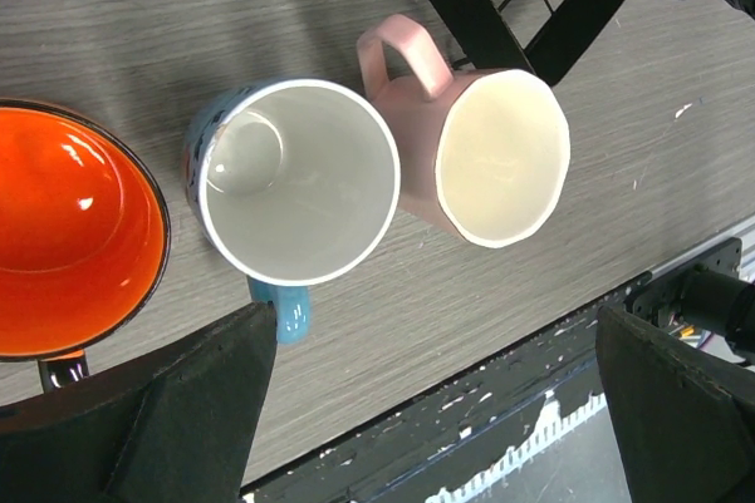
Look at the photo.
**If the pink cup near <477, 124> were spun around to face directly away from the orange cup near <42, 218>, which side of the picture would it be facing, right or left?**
Right

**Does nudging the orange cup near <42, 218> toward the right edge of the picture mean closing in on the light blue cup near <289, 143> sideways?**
Yes

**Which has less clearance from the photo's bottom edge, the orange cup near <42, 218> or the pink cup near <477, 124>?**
The orange cup

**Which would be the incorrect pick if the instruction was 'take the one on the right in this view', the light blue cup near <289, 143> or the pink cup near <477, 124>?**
The light blue cup

